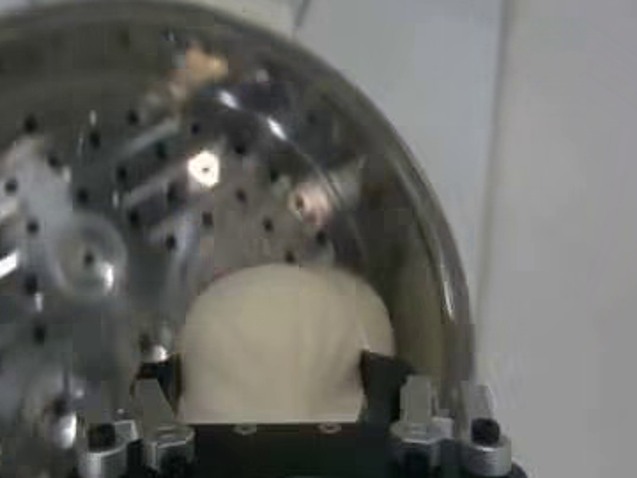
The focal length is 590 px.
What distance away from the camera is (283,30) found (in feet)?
1.738

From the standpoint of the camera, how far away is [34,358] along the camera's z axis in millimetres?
268

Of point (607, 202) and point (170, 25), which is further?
point (607, 202)

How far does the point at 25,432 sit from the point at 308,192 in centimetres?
19.2

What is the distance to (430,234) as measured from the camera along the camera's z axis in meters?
0.306

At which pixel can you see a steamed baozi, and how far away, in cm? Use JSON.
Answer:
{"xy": [287, 342], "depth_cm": 22.6}

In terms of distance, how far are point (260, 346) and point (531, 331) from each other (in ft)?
1.226

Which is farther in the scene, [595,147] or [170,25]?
[595,147]

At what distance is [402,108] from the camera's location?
0.575 m

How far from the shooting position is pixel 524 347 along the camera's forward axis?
53.7 centimetres

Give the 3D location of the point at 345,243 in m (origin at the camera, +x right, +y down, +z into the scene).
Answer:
(0.014, 0.002, 0.338)

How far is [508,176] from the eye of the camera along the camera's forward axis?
1.992 ft

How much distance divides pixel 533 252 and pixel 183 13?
415mm

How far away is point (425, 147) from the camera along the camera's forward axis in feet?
1.907

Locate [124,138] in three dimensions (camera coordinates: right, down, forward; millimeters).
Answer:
(-105, -54, 304)

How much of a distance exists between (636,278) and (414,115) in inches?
9.33

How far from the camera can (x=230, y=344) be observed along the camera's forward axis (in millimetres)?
225
